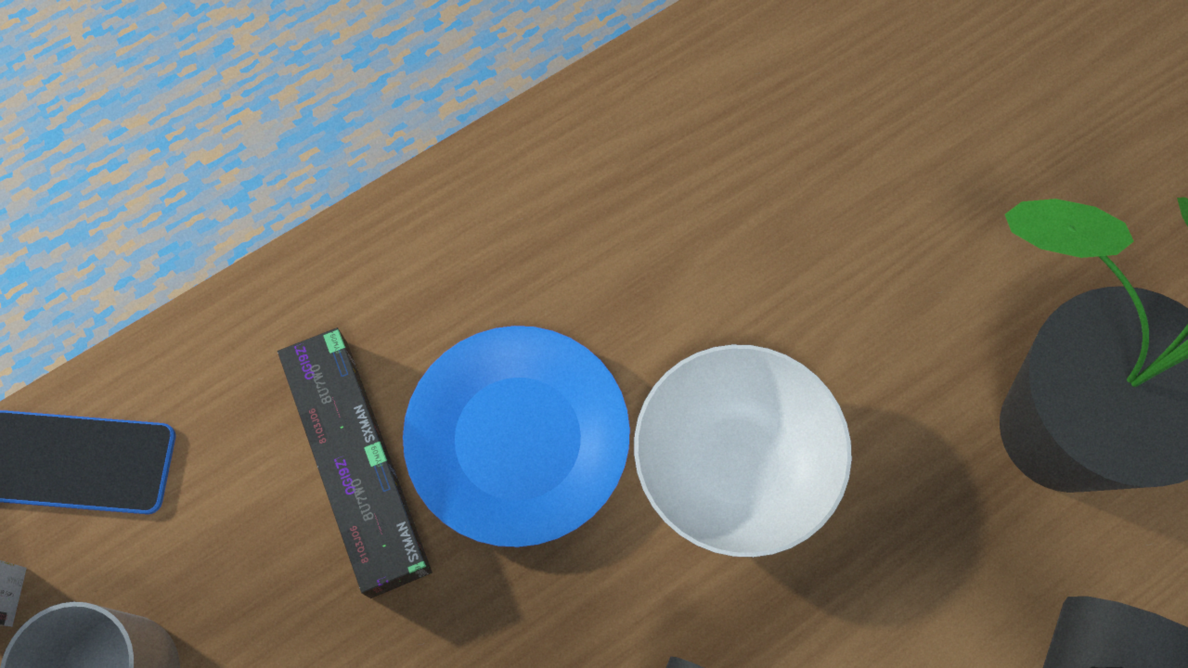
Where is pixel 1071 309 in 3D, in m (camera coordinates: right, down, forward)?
(0.336, -0.017, 0.817)

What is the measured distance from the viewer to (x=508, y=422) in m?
0.92

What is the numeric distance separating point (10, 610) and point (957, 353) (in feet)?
2.50

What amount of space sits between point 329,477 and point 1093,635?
1.811ft

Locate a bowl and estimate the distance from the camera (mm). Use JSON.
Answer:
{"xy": [742, 450], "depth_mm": 913}

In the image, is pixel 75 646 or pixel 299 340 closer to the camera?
pixel 75 646

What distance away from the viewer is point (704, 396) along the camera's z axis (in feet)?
3.01

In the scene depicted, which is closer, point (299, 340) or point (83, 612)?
point (83, 612)

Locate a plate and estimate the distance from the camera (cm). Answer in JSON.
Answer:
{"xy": [516, 436], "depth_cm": 91.8}

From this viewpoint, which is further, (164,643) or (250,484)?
(250,484)

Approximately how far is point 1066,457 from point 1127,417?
0.05m

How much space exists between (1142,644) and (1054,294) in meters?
0.50

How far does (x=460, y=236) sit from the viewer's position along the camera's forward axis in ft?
3.21

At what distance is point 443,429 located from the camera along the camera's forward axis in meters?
0.92

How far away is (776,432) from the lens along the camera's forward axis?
917mm

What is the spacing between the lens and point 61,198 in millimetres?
1944

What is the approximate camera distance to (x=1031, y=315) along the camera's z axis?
3.125ft

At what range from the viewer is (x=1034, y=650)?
0.87m

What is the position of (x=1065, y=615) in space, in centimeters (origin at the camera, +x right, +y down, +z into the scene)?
(22.0, 13.2, 54.2)
